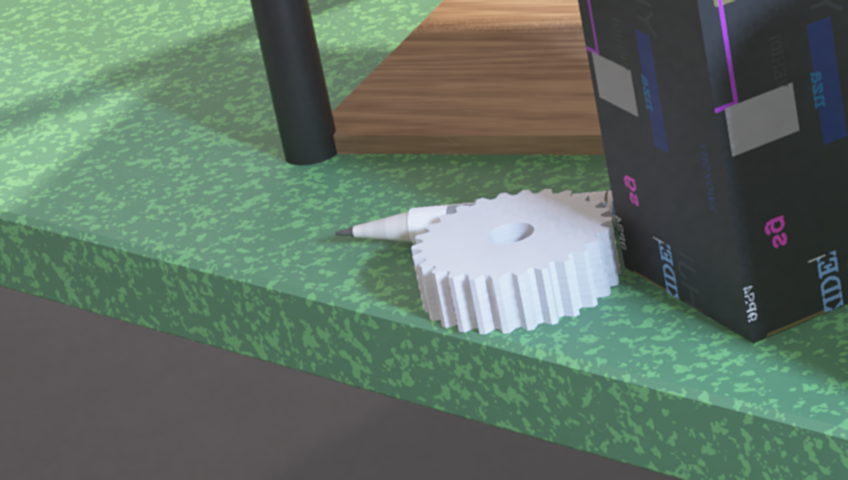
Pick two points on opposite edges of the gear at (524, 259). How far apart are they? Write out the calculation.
Real size ~ 5.6 cm
Edge pixels: (418, 278), (615, 244)
Size in the image = sqrt((615 - 418)**2 + (278 - 244)**2) = 200 px
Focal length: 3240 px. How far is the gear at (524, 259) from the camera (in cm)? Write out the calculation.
Distance = focal length * real size / size in the image = 3240 * 5.6 / 200 = 90.7 cm
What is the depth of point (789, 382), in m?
0.84
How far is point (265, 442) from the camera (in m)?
2.18
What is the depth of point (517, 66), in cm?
105.4
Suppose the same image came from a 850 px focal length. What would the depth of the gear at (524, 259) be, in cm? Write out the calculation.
Distance = focal length * real size / size in the image = 850 * 5.6 / 200 = 23.8 cm
